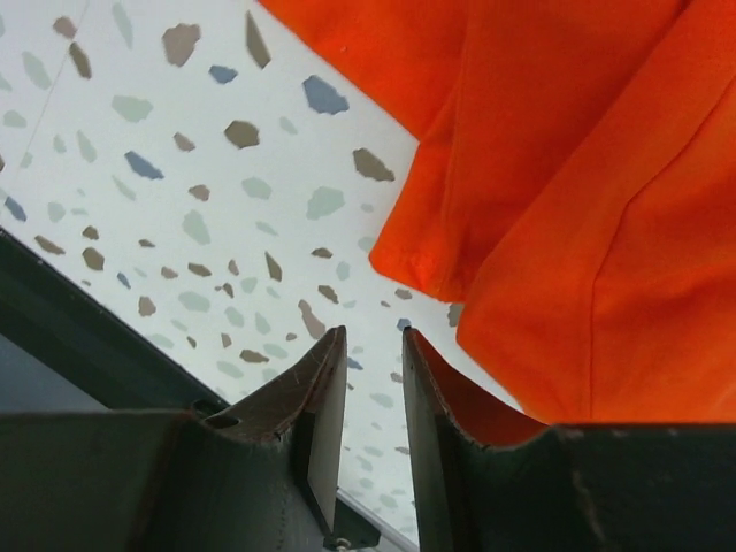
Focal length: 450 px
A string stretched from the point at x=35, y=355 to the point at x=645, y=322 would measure 16.2 in.
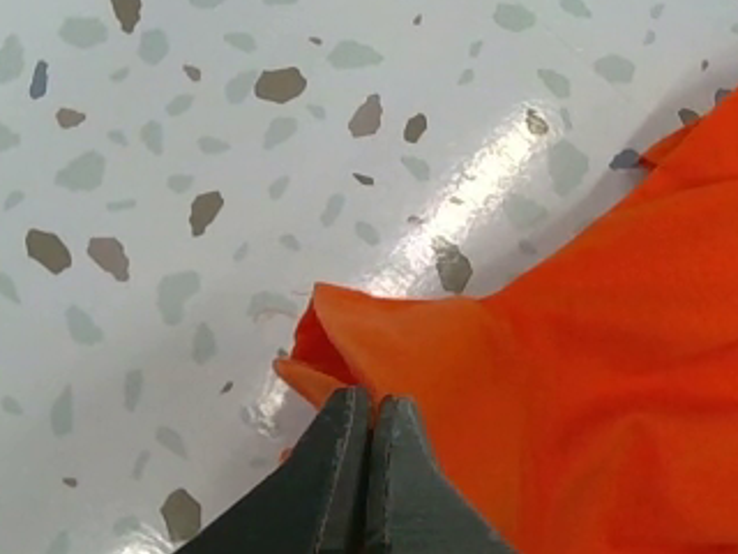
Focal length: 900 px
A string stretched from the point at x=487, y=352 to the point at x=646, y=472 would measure 3.0 in.
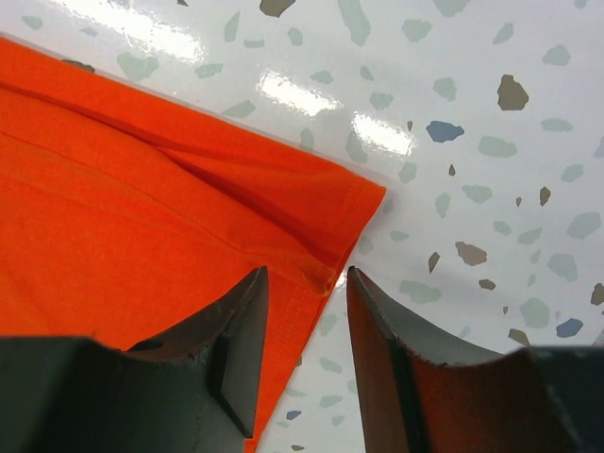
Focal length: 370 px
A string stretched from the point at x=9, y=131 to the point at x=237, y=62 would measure 4.9 in.
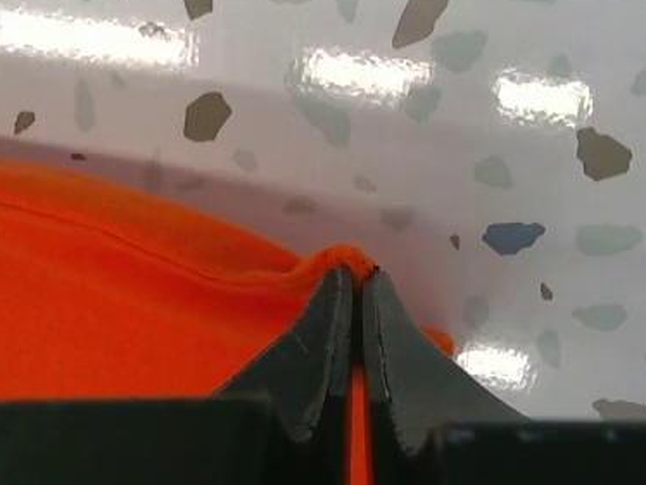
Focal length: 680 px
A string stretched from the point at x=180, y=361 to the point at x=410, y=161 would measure 4.1 in.
